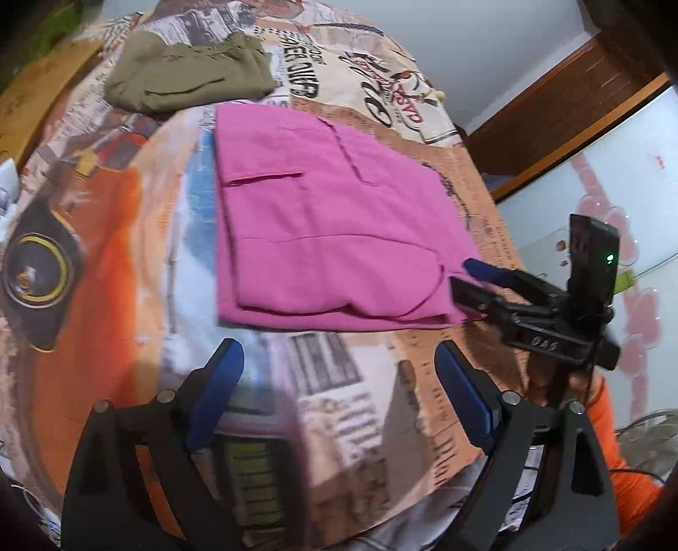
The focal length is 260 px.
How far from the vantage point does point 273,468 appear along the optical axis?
0.084 metres

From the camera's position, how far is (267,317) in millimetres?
118

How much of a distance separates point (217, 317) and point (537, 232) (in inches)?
60.24

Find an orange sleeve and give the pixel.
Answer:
(610,445)

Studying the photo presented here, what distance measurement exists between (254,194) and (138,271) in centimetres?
8.2

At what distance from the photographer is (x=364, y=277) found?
140 mm

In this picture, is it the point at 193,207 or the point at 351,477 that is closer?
the point at 351,477

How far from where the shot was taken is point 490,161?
1858 millimetres

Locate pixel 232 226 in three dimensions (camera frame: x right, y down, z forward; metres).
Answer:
(-0.058, -0.025, 0.129)

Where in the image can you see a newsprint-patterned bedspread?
(106, 212)

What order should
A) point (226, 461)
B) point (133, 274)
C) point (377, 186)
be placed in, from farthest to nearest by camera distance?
point (377, 186) > point (133, 274) > point (226, 461)

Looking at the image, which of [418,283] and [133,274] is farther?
[418,283]

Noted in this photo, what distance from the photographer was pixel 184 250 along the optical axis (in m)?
0.127

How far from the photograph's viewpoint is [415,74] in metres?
0.434

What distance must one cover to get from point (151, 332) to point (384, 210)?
0.159 metres

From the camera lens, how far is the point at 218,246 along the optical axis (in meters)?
0.133

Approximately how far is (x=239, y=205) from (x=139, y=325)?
0.085 metres

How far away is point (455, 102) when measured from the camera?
5.677ft

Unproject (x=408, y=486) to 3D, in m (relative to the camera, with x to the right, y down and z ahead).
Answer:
(0.036, 0.113, 0.101)
